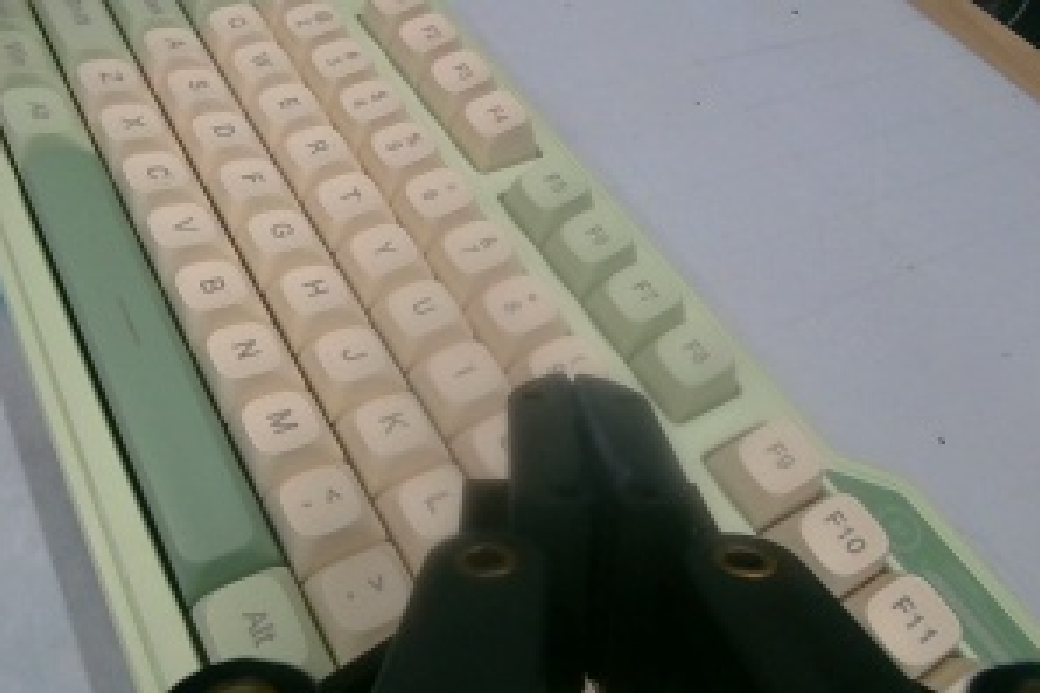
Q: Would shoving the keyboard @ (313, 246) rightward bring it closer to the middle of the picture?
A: yes
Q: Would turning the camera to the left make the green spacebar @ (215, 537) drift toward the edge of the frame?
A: no
